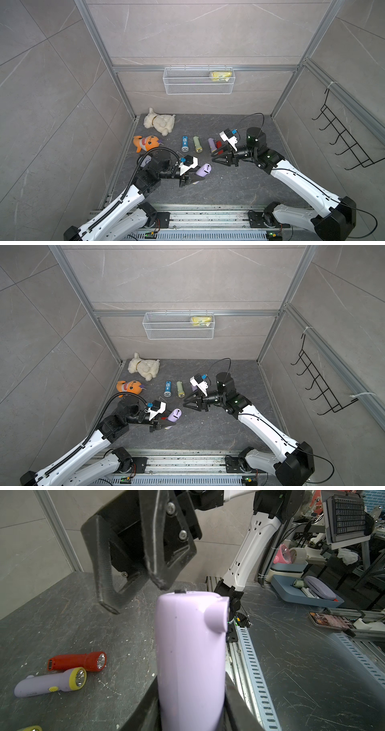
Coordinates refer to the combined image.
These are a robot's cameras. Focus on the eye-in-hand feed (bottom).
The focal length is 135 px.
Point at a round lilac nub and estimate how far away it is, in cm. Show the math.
Pixel: (216, 619)
Edge pixels: (215, 632), (216, 601)
Size in the image = sqrt((216 - 215)**2 + (632 - 601)**2) = 31 px
Actual size ~ 1.3 cm
Depth = focal length * actual size / size in the image = 135 * 1.3 / 31 = 5.7 cm
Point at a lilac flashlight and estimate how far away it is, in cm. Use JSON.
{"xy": [190, 657], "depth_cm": 6.1}
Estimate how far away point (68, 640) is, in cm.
41.5
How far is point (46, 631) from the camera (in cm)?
43.5
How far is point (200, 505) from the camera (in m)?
0.205
